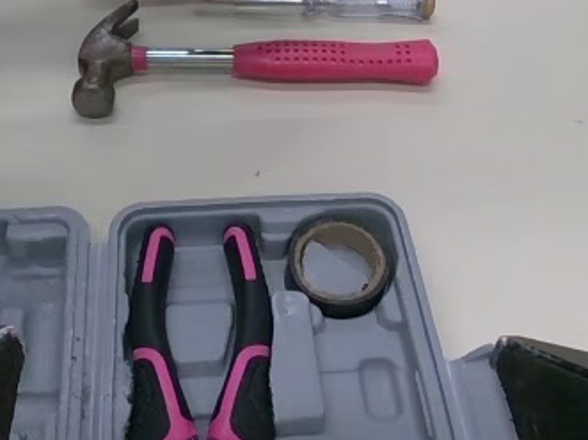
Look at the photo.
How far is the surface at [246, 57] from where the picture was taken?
35.1cm
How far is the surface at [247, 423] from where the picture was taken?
22.1cm
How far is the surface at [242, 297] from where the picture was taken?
25.6cm
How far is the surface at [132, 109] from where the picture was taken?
34.2cm
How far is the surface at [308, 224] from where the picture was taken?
28.2cm
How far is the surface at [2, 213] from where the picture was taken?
26.9cm
